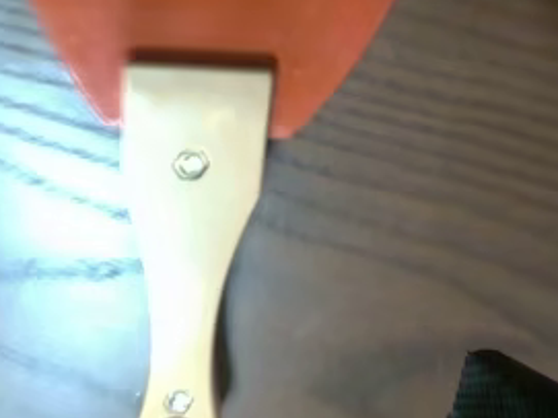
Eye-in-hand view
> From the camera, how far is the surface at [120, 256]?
The range from the camera to the surface at [120, 256] is 7.5 inches.
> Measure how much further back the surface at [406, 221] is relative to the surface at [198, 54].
Along the optical axis, the surface at [406, 221] is offset behind the surface at [198, 54] by 1.4 inches.
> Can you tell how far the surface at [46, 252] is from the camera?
The camera is separated from the surface at [46, 252] by 7.5 inches.
